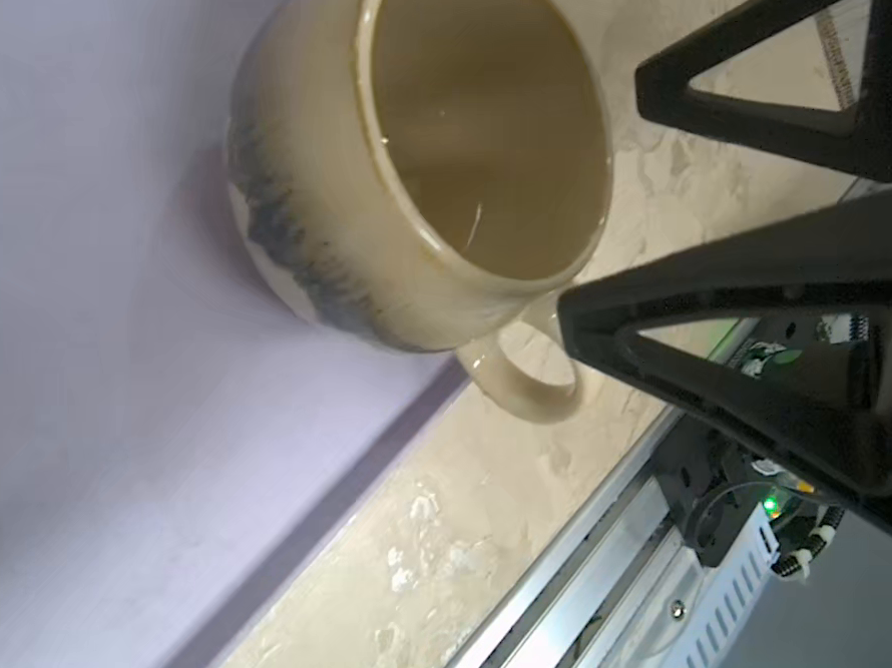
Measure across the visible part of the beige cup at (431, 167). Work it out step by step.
Actual size ≈ 10.3 cm
Edges: (227, 138), (609, 193)
Size in pixels = sqrt((609 - 227)^2 + (193 - 138)^2) = 386 px
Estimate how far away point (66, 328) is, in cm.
18.2
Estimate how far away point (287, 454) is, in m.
0.218
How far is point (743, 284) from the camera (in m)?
0.111
